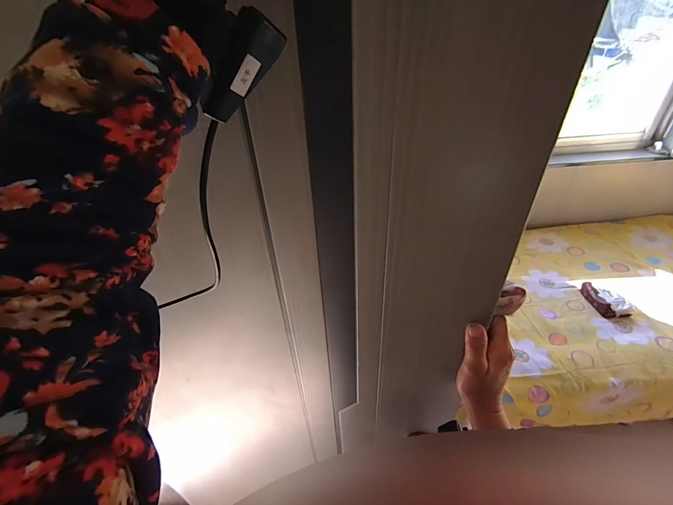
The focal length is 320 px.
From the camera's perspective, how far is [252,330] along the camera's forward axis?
1.560 ft

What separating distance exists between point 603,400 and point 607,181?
48.04 inches

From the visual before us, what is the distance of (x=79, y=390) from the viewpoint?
14.9 centimetres

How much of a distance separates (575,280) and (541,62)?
157.6 cm

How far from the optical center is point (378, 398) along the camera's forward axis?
52.7 centimetres

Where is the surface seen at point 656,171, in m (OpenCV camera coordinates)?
(1.672, -0.424, 1.692)

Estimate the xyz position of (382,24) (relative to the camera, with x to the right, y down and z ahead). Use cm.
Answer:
(3.2, -15.9, 22.6)

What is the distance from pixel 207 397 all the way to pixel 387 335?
44.0cm

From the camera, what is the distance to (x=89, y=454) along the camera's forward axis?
0.467 ft

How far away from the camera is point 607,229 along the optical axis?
1.69 m

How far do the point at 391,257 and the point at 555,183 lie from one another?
6.294 feet

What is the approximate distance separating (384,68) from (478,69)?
0.07 m

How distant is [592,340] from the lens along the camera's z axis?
120.4cm

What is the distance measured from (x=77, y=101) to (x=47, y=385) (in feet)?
0.41

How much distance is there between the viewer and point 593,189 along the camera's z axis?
178.1 cm

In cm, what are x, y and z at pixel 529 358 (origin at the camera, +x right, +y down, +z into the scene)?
(69.1, 37.8, 115.9)

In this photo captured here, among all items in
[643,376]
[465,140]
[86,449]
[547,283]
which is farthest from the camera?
[547,283]

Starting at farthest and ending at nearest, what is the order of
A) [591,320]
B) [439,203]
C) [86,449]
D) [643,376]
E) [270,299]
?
1. [591,320]
2. [643,376]
3. [270,299]
4. [439,203]
5. [86,449]

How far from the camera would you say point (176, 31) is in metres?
0.15

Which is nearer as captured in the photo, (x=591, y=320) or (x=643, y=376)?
(x=643, y=376)

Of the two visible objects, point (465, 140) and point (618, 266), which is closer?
point (465, 140)

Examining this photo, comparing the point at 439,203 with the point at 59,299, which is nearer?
the point at 59,299

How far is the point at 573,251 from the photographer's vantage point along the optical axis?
1621mm
